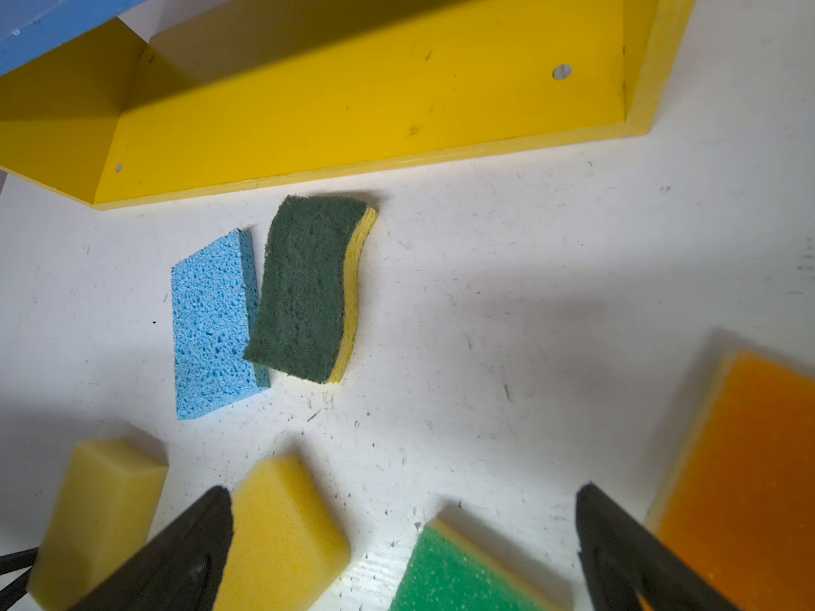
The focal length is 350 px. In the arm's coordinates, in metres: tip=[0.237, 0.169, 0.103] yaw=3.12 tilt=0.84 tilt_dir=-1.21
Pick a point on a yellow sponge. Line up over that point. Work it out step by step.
Yellow sponge: pixel (290, 550)
Going straight down, the gripper lands at: (476, 465)
Gap right in the picture ≈ -0.093 m
Gap up in the picture ≈ -0.041 m
Picture right, in the arm's axes = (cos(yaw), sin(yaw)) = (cos(3.12), sin(3.12)) = (-1.000, 0.022)
Picture up, in the arm's axes = (-sin(yaw), cos(yaw)) = (-0.022, -1.000)
Move = gap right × picture right + gap up × picture up = -0.093 × (-1.000, 0.022) + (-0.041) × (-0.022, -1.000) = (0.094, 0.039) m
Goal = tip + move = (0.237, 0.169) + (0.094, 0.039) = (0.331, 0.208) m
Distance to move = √(0.094² + 0.039²) = 0.102 m
Already lined up (within 0.02 m)? 0.102 ≥ 0.02, so no
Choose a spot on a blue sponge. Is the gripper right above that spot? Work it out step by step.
Blue sponge: pixel (215, 289)
Going straight down, the gripper lands at: (476, 465)
Gap right in the picture ≈ -0.189 m
Gap up in the picture ≈ 0.108 m
Picture right, in the arm's axes = (cos(yaw), sin(yaw)) = (cos(3.12), sin(3.12)) = (-1.000, 0.022)
Picture up, in the arm's axes = (-sin(yaw), cos(yaw)) = (-0.022, -1.000)
Move = gap right × picture right + gap up × picture up = -0.189 × (-1.000, 0.022) + 0.108 × (-0.022, -1.000) = (0.187, -0.112) m
Goal = tip + move = (0.237, 0.169) + (0.187, -0.112) = (0.424, 0.057) m
Distance to move = √(0.187² + (-0.112)²) = 0.218 m
Lined up (within 0.02 m)? 0.218 ≥ 0.02, so no
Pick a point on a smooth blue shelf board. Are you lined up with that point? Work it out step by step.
Smooth blue shelf board: pixel (1, 24)
Going straight down, the gripper lands at: (476, 465)
Gap right in the picture ≈ -0.202 m
Gap up in the picture ≈ 0.200 m
Picture right, in the arm's axes = (cos(yaw), sin(yaw)) = (cos(3.12), sin(3.12)) = (-1.000, 0.022)
Picture up, in the arm's axes = (-sin(yaw), cos(yaw)) = (-0.022, -1.000)
Move = gap right × picture right + gap up × picture up = -0.202 × (-1.000, 0.022) + 0.200 × (-0.022, -1.000) = (0.198, -0.204) m
Goal = tip + move = (0.237, 0.169) + (0.198, -0.204) = (0.435, -0.035) m
Distance to move = √(0.198² + (-0.204)²) = 0.284 m
Lined up (within 0.02 m)? 0.284 ≥ 0.02, so no
